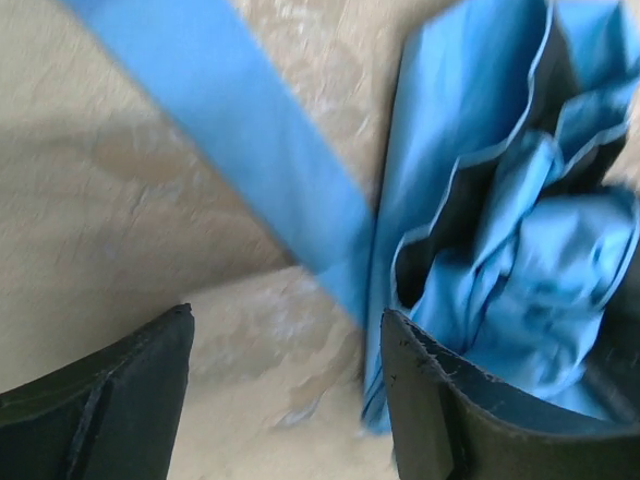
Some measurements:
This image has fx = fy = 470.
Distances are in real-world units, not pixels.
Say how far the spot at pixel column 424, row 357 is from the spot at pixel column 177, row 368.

About 0.068 m.

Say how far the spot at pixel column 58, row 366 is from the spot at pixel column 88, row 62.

About 0.086 m.

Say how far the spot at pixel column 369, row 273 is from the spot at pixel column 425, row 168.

About 0.048 m.

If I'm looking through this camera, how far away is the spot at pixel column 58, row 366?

About 0.134 m.

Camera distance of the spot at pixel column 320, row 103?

About 0.142 m.

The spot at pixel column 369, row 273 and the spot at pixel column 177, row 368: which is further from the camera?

The spot at pixel column 369, row 273.

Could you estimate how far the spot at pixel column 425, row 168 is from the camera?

About 0.161 m.

